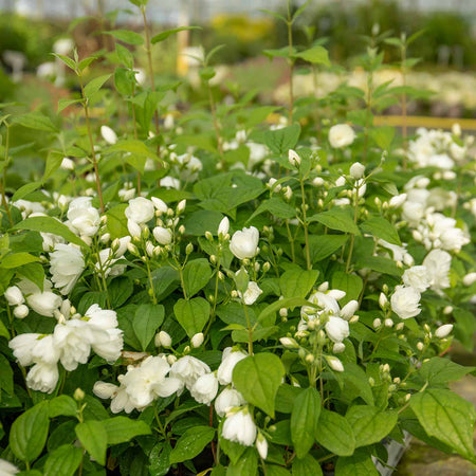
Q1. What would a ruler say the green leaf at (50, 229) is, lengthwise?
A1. approx. 5.4 centimeters

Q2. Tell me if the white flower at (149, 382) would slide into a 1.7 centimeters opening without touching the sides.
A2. no

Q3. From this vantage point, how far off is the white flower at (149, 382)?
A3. approx. 67.0 centimeters

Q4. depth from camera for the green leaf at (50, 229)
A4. approx. 70.1 centimeters

